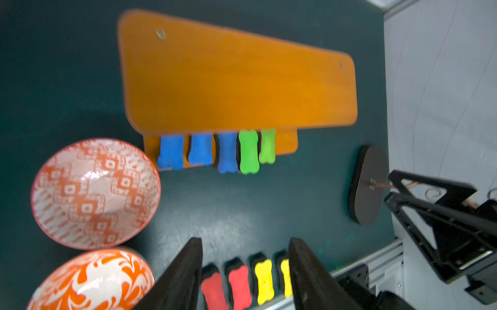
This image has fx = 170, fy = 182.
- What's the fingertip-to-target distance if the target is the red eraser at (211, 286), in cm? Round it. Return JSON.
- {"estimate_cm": 26}
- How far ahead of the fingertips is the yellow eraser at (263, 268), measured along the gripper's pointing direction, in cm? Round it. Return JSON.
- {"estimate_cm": 14}
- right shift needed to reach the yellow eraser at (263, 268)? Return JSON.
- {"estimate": true}
